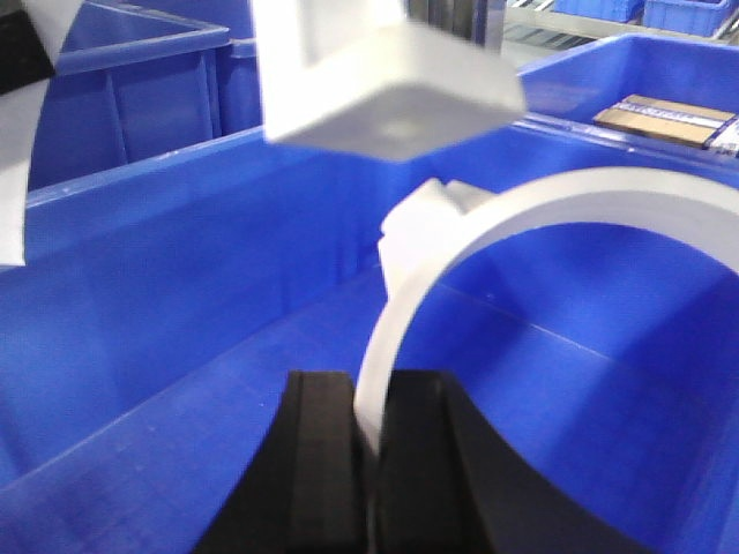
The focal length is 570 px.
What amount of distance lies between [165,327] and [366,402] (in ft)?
0.995

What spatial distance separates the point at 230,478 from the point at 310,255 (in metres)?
0.182

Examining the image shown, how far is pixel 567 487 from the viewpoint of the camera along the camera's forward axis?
349 mm

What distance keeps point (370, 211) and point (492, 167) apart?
11.5cm

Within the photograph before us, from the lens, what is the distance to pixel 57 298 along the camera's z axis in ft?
1.011

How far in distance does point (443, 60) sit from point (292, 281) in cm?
38.5

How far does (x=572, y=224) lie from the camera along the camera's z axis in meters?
0.415

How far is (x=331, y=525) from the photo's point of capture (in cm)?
7.4

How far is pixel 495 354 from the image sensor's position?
44.4cm

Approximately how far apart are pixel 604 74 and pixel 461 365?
0.483m

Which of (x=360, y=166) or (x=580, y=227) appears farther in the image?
(x=360, y=166)

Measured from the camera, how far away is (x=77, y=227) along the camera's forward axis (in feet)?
0.992

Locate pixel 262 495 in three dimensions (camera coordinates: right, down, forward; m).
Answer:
(-0.014, 0.032, 0.078)

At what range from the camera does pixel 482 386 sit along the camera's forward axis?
1.376ft

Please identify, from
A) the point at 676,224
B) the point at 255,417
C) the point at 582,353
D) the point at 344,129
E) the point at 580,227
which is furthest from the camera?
the point at 582,353

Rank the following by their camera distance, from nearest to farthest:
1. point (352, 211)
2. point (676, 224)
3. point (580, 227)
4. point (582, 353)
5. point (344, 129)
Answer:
point (344, 129) → point (676, 224) → point (580, 227) → point (582, 353) → point (352, 211)

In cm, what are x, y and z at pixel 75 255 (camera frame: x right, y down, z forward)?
(-15.4, 0.0, 30.7)

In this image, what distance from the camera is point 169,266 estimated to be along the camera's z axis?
0.357m

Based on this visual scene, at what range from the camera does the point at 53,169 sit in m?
0.503

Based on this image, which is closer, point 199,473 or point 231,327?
point 199,473

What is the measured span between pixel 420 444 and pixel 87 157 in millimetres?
515

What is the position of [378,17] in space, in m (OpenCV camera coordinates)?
(0.002, -0.034, 0.083)

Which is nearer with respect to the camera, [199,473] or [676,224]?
[676,224]
